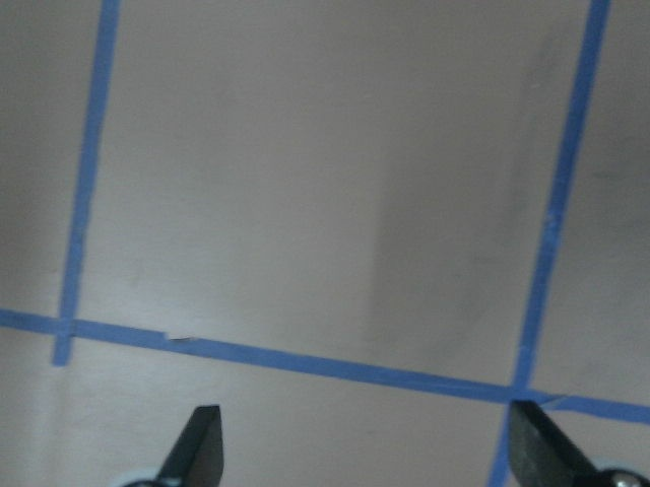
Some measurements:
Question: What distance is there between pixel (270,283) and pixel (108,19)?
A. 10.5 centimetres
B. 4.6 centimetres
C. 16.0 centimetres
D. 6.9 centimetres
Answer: C

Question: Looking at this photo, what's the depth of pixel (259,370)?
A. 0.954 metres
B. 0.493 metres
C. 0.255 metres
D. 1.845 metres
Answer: C

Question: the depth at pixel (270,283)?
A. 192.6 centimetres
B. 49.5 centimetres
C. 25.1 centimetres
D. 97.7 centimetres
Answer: C

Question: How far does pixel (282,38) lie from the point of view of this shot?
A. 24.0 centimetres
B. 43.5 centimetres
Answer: A

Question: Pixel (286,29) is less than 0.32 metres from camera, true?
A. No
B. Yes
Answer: B

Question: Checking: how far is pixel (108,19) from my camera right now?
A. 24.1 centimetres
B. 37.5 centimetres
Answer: A

